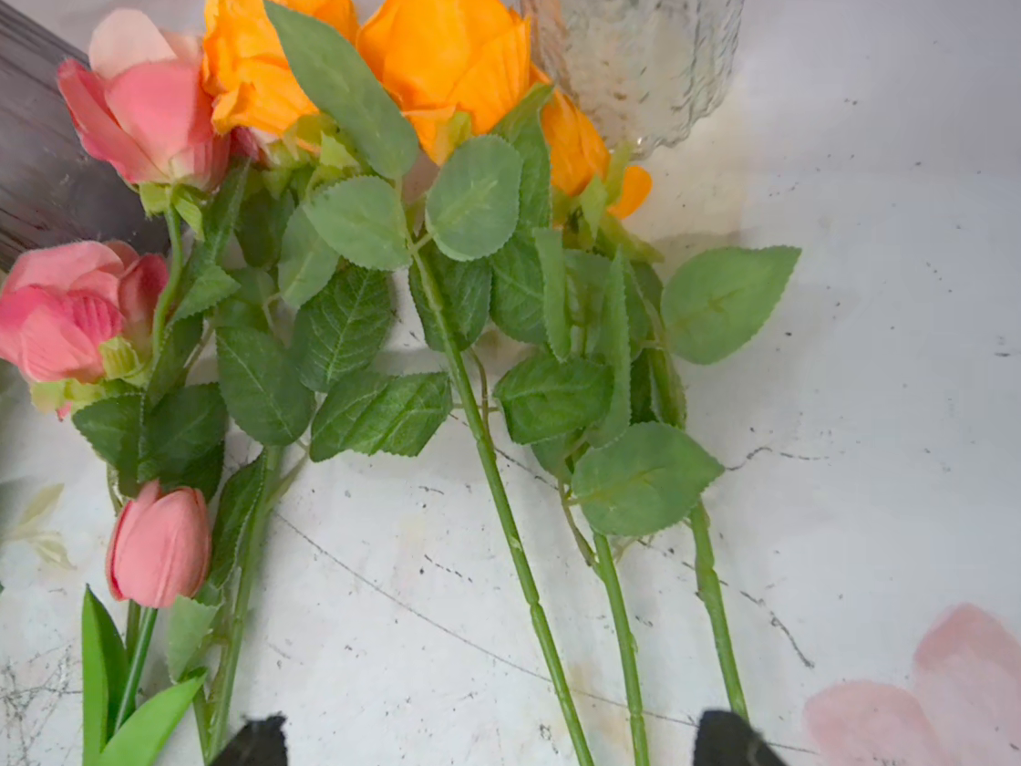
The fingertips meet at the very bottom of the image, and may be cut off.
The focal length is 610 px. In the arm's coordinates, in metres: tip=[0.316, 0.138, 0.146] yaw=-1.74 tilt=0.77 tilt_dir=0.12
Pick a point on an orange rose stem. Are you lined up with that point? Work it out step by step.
Orange rose stem: pixel (428, 280)
Where the gripper would land, going straight down: (588, 654)
Gap right in the image ≈ -0.049 m
Gap up in the image ≈ 0.123 m
Image right, in the arm's axes = (cos(yaw), sin(yaw)) = (cos(-1.74), sin(-1.74)) = (-0.168, -0.986)
Image up, in the arm's axes = (-sin(yaw), cos(yaw)) = (0.986, -0.168)
Move = gap right × image right + gap up × image up = -0.049 × (-0.168, -0.986) + 0.123 × (0.986, -0.168) = (0.130, 0.028) m
Target = tip + move = (0.316, 0.138) + (0.130, 0.028) = (0.446, 0.166) m
Distance to move = √(0.130² + 0.028²) = 0.133 m
Lined up (within 0.02 m)? 0.133 ≥ 0.02, so no
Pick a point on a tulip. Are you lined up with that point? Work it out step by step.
Tulip: pixel (160, 545)
Where the gripper would land, going straight down: (588, 654)
Gap right in the image ≈ -0.151 m
Gap up in the image ≈ 0.034 m
Image right, in the arm's axes = (cos(yaw), sin(yaw)) = (cos(-1.74), sin(-1.74)) = (-0.168, -0.986)
Image up, in the arm's axes = (-sin(yaw), cos(yaw)) = (0.986, -0.168)
Move = gap right × image right + gap up × image up = -0.151 × (-0.168, -0.986) + 0.034 × (0.986, -0.168) = (0.059, 0.143) m
Target = tip + move = (0.316, 0.138) + (0.059, 0.143) = (0.375, 0.281) m
Distance to move = √(0.059² + 0.143²) = 0.155 m
Lined up (within 0.02 m)? 0.155 ≥ 0.02, so no
